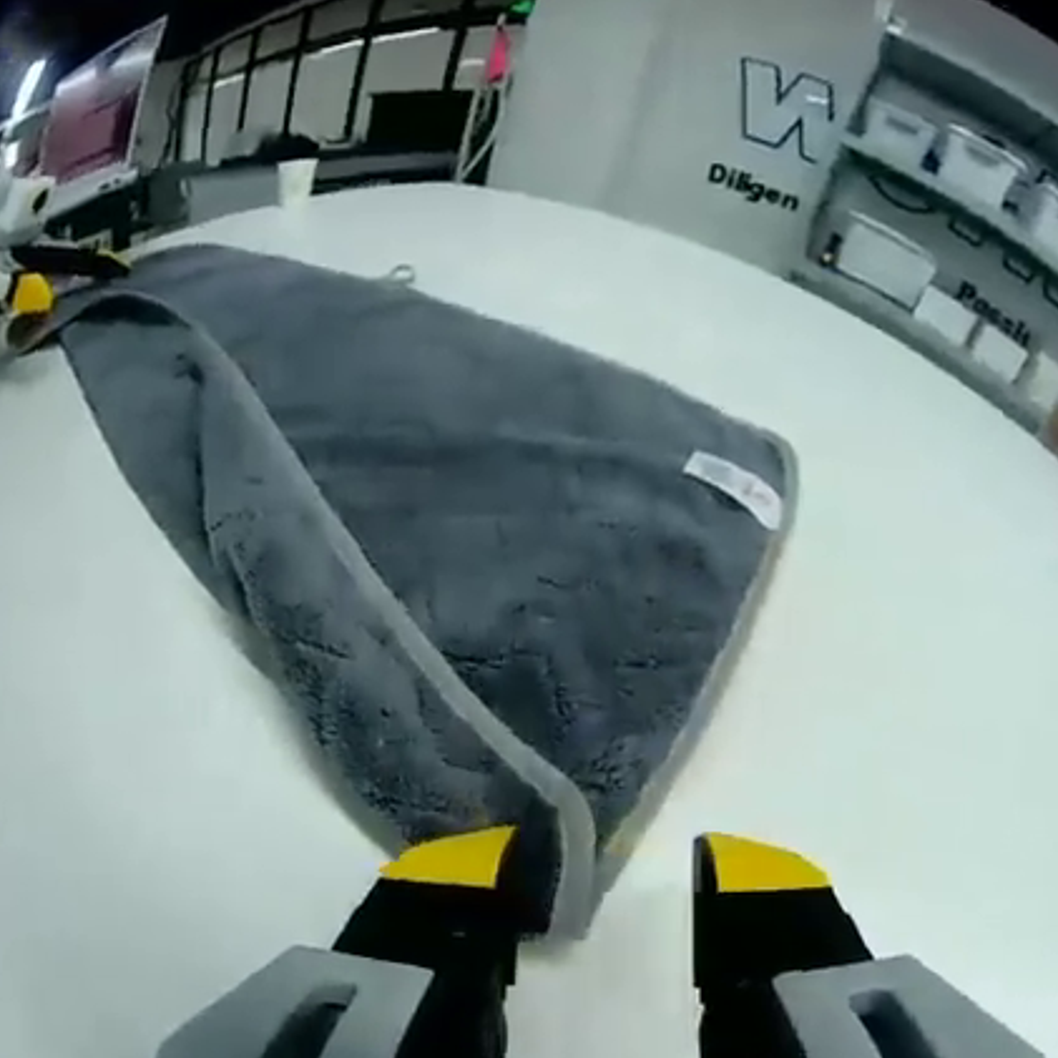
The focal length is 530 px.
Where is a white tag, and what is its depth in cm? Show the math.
Position in the image: (707, 468)
Endpoints: (693, 455), (783, 516)
Span in the image = sqrt((783 - 693)**2 + (516 - 455)**2) = 109 px
Physical span ~ 5.4 cm
Distance from the camera = focal length * physical span / span in the image = 530 * 5.4 / 109 = 26.3 cm
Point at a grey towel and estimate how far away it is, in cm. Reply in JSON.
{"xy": [473, 556], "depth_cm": 18.3}
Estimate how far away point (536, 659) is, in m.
0.161
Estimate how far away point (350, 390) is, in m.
0.235
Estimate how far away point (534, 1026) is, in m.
0.097
